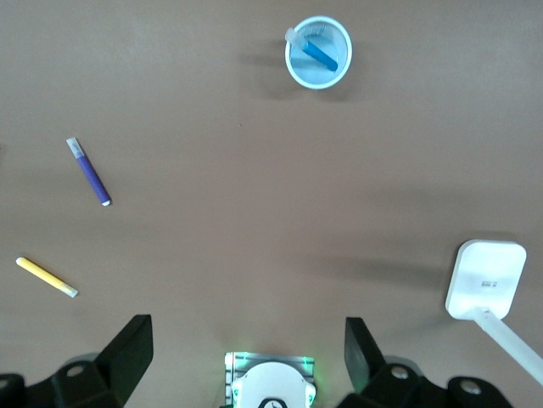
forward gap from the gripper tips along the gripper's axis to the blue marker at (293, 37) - 30.2 cm
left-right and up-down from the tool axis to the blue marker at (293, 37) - 4.0 cm right and 24.9 cm up
